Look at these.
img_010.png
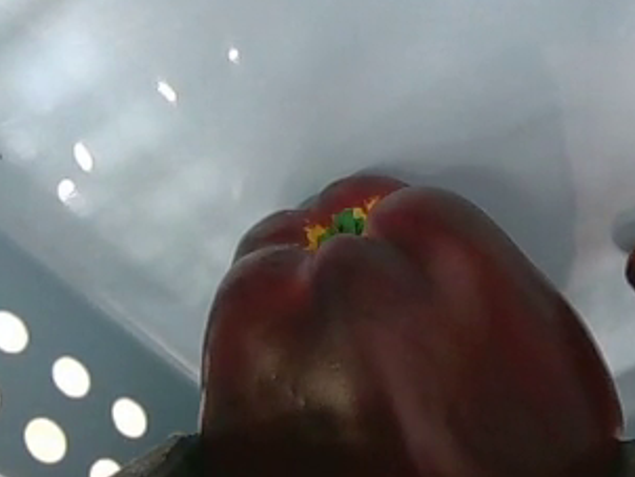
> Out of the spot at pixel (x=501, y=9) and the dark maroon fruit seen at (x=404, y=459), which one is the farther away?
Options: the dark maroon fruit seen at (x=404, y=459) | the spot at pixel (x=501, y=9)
the spot at pixel (x=501, y=9)
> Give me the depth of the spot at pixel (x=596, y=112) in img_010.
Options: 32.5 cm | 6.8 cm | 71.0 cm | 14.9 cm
14.9 cm
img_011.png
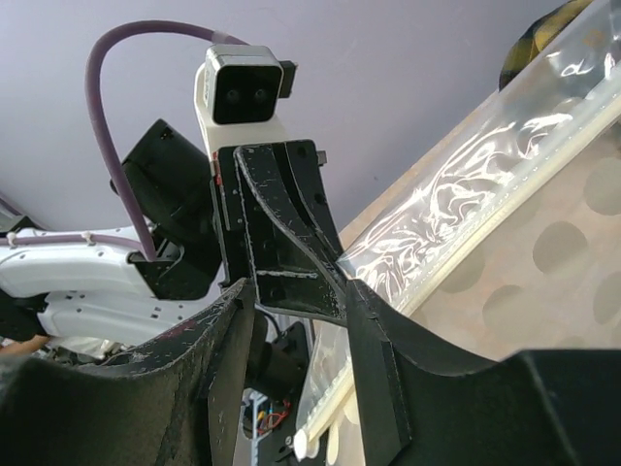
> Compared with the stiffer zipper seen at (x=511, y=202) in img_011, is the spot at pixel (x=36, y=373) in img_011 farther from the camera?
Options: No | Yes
No
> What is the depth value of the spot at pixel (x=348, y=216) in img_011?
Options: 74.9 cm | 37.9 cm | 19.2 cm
74.9 cm
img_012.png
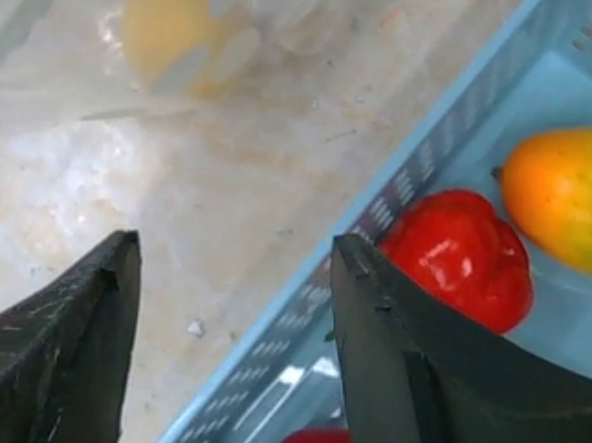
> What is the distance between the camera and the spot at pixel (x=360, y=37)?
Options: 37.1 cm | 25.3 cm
37.1 cm
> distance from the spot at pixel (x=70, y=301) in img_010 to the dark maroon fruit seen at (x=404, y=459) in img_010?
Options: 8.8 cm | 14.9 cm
8.8 cm
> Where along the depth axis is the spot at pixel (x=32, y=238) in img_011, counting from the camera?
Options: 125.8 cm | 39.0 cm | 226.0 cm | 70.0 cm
39.0 cm
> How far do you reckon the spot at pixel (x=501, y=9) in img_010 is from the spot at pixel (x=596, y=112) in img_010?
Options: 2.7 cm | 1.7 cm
2.7 cm
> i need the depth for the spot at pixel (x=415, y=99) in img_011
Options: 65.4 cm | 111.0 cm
65.4 cm
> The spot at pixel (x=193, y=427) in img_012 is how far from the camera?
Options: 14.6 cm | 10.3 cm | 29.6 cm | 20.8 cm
29.6 cm
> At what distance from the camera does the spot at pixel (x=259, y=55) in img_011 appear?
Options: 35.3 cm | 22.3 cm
22.3 cm
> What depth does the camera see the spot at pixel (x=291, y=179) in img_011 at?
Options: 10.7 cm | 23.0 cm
23.0 cm
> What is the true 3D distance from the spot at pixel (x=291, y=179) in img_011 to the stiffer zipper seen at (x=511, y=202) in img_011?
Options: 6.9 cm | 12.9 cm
12.9 cm
